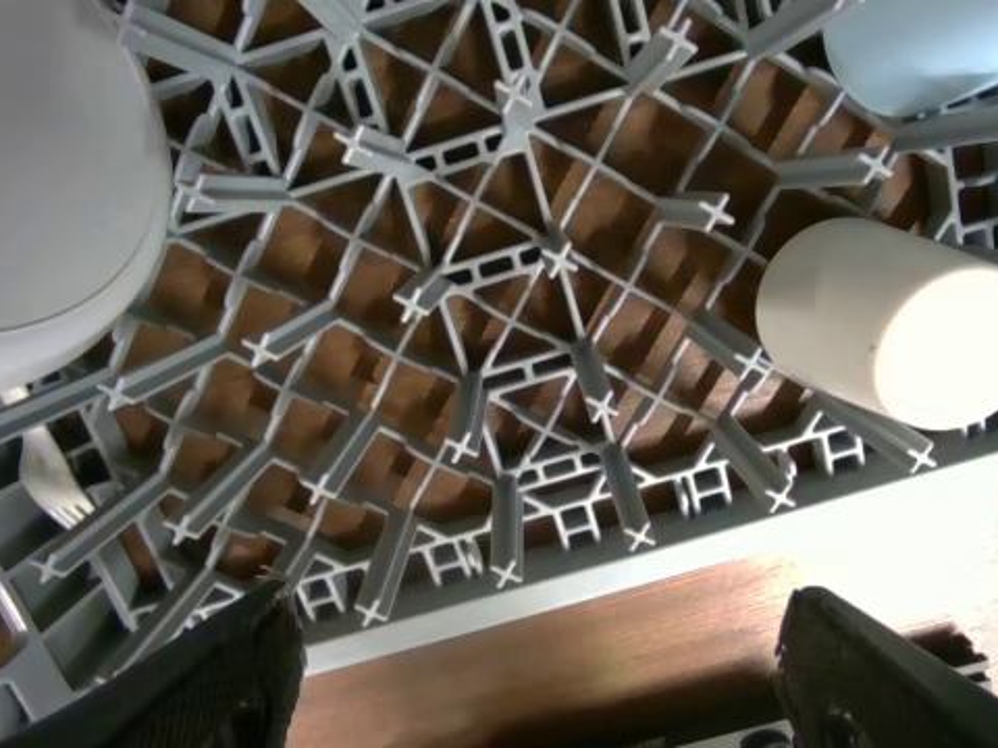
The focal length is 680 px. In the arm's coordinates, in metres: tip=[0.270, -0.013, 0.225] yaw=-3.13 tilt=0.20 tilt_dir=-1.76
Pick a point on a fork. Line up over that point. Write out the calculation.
Fork: pixel (46, 478)
Where the gripper would land: (526, 336)
Gap right in the image ≈ -0.217 m
Gap up in the image ≈ -0.062 m
Image right, in the arm's axes = (cos(yaw), sin(yaw)) = (cos(-3.13), sin(-3.13)) = (-1.000, -0.012)
Image up, in the arm's axes = (-sin(yaw), cos(yaw)) = (0.012, -1.000)
Move = gap right × image right + gap up × image up = -0.217 × (-1.000, -0.012) + (-0.062) × (0.012, -1.000) = (0.216, 0.065) m
Goal = tip + move = (0.270, -0.013) + (0.216, 0.065) = (0.486, 0.052) m
Length of the move = √(0.216² + 0.065²) = 0.226 m
Already lined up (within 0.02 m)? 0.226 ≥ 0.02, so no
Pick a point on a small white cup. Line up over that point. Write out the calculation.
Small white cup: pixel (897, 321)
Where the gripper would land: (526, 336)
Gap right in the image ≈ 0.118 m
Gap up in the image ≈ 0.023 m
Image right, in the arm's axes = (cos(yaw), sin(yaw)) = (cos(-3.13), sin(-3.13)) = (-1.000, -0.012)
Image up, in the arm's axes = (-sin(yaw), cos(yaw)) = (0.012, -1.000)
Move = gap right × image right + gap up × image up = 0.118 × (-1.000, -0.012) + 0.023 × (0.012, -1.000) = (-0.118, -0.024) m
Goal = tip + move = (0.270, -0.013) + (-0.118, -0.024) = (0.152, -0.037) m
Length of the move = √((-0.118)² + (-0.024)²) = 0.120 m
Already lined up (within 0.02 m)? 0.120 ≥ 0.02, so no
